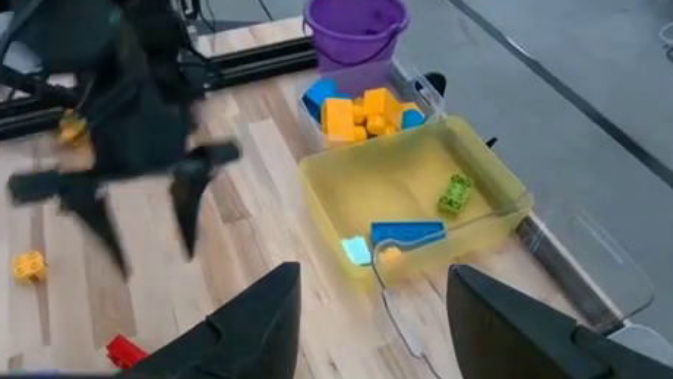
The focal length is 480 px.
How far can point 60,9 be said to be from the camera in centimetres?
30.2

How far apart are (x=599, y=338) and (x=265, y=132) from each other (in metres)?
0.722

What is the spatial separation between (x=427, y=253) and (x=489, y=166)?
6.97 inches

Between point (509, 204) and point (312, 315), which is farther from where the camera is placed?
point (509, 204)

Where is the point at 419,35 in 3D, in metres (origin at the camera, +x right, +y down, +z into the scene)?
(0.454, -0.845, 2.639)

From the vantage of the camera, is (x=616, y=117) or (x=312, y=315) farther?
(x=616, y=117)

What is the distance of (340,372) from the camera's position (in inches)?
20.03

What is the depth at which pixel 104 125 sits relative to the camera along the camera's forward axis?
363mm

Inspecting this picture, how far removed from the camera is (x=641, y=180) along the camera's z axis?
75.92 inches

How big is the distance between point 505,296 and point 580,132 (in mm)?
2310

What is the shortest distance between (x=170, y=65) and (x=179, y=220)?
44.6 cm

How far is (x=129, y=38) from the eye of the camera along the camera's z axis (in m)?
0.355

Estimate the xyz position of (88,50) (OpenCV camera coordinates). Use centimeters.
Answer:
(-16.1, -9.0, 30.6)

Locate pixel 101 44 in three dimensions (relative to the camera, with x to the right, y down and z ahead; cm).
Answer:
(-15.5, -9.5, 31.1)

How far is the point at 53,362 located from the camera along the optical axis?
50.2cm

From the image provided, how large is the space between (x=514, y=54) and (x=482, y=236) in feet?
7.306

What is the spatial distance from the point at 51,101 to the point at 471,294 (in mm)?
804

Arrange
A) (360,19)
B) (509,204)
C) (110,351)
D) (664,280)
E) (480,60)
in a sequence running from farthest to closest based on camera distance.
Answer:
1. (480,60)
2. (664,280)
3. (360,19)
4. (509,204)
5. (110,351)

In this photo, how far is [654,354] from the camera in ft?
1.524

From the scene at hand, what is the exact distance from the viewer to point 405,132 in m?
0.682

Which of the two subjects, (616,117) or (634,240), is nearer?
(634,240)

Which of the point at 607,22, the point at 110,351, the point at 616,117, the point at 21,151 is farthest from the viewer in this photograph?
the point at 607,22

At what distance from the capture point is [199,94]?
32.03 inches
